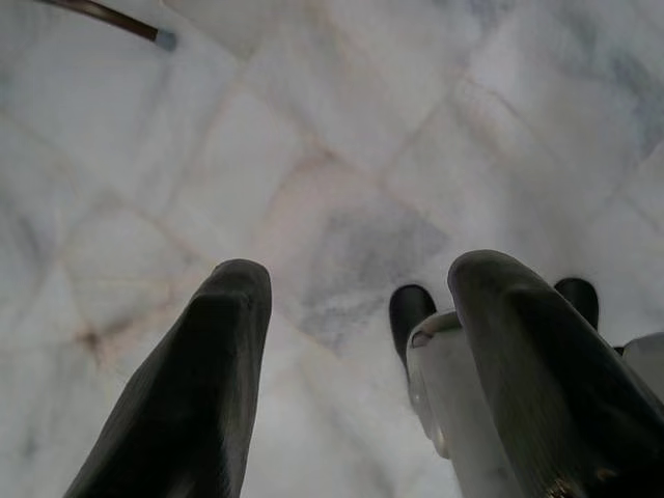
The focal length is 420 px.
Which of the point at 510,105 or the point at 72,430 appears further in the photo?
the point at 72,430

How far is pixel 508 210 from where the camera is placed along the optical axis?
61.9 cm

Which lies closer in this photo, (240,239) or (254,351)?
(254,351)

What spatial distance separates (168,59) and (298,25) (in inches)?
8.30

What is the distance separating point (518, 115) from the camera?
0.61 metres

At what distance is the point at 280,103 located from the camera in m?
0.64

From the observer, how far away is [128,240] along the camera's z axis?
677 millimetres

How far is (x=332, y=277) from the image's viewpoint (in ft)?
2.11

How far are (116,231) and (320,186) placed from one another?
13.33 inches

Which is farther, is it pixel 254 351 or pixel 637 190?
pixel 637 190

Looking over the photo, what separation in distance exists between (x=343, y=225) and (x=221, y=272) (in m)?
0.55

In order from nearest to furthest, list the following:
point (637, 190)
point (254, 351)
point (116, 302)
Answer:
point (254, 351) < point (637, 190) < point (116, 302)

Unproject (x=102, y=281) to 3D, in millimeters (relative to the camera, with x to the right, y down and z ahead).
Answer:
(-379, 53, 686)

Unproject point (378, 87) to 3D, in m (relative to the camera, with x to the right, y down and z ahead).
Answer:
(0.066, -0.243, 0.631)

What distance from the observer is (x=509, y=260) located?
0.10 meters

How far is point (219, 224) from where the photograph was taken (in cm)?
65.8

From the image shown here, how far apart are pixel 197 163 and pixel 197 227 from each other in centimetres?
10.1

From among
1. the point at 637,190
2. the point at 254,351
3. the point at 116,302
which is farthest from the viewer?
the point at 116,302

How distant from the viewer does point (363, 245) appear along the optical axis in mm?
637

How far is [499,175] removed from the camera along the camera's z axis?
2.030 ft

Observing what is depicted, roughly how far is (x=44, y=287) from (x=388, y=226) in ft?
1.90

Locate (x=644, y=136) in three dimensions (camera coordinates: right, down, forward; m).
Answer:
(0.446, -0.163, 0.601)

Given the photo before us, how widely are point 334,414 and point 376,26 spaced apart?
1.942 feet
